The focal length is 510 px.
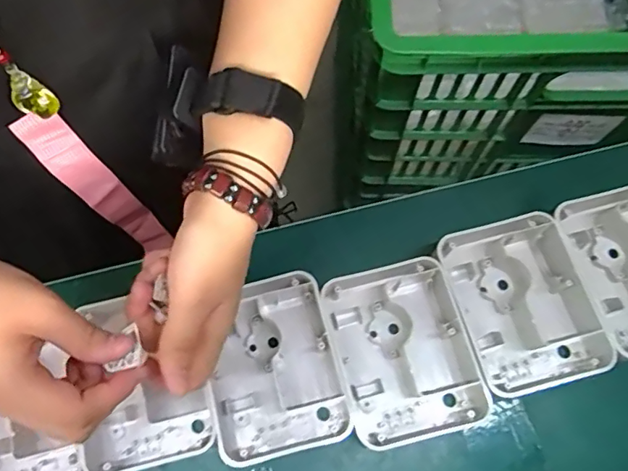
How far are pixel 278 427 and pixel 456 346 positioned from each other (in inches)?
6.17

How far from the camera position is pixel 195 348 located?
266 mm

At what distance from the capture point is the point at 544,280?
1.442 feet

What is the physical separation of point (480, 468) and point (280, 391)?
0.528 feet

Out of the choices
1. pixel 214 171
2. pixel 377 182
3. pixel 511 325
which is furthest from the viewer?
pixel 377 182

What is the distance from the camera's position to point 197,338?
26.7 centimetres

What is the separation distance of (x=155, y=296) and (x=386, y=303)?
0.20 metres

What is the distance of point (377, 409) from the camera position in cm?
40.6

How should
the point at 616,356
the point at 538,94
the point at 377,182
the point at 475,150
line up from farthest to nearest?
the point at 377,182
the point at 475,150
the point at 538,94
the point at 616,356

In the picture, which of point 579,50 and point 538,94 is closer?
point 579,50

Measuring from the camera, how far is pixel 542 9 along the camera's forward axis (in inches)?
32.99

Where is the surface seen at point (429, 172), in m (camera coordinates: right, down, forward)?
(0.156, -0.086, 0.706)

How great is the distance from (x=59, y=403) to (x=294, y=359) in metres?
0.21

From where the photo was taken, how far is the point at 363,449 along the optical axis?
0.40m

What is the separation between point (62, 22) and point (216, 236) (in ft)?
0.39

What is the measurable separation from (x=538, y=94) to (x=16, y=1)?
0.46 meters

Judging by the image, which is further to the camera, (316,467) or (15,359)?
(316,467)

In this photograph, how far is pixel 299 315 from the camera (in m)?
0.43

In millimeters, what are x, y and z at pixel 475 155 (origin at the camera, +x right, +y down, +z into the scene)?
(195, -97, 635)

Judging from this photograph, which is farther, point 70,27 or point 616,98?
point 616,98

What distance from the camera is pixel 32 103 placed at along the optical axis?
251 mm

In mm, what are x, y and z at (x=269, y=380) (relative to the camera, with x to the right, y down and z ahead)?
(-36, 117, 412)

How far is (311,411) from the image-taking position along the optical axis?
407 millimetres
